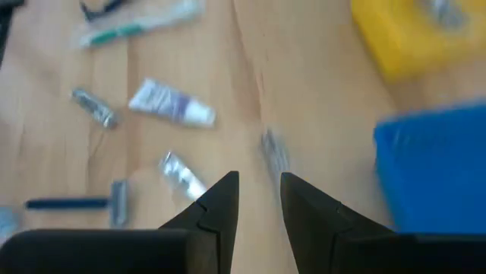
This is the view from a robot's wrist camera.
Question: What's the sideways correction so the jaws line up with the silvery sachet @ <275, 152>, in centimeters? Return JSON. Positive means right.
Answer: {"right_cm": 1.9}

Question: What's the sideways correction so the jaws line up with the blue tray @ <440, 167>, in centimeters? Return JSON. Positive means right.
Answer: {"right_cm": 13.9}

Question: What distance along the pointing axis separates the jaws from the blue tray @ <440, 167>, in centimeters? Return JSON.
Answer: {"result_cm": 6.8}

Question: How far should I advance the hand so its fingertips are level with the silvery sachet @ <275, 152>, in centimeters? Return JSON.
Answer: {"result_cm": 10.2}

